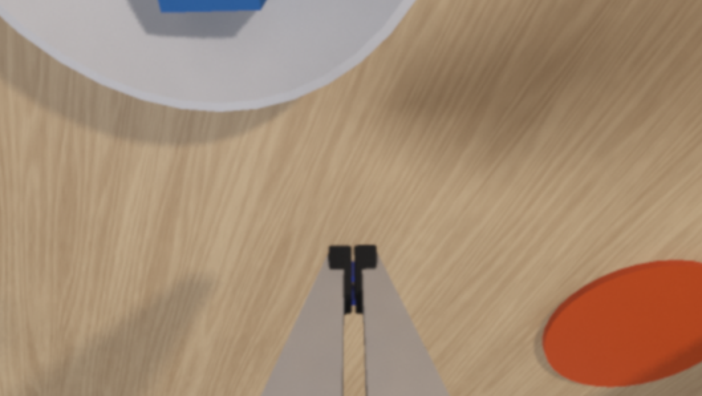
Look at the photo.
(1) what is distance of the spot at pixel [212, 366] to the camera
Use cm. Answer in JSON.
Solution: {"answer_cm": 28}
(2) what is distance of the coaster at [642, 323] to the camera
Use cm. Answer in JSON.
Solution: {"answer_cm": 25}
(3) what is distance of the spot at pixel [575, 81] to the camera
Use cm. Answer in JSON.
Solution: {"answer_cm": 17}
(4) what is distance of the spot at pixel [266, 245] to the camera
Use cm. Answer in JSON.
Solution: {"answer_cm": 22}
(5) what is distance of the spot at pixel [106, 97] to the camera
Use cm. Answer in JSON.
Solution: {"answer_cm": 18}
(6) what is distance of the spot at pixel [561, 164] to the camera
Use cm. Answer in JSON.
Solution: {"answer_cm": 19}
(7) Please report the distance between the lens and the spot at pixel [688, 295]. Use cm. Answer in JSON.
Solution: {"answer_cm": 24}
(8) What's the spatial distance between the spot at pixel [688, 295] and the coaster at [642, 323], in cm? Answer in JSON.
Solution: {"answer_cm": 3}
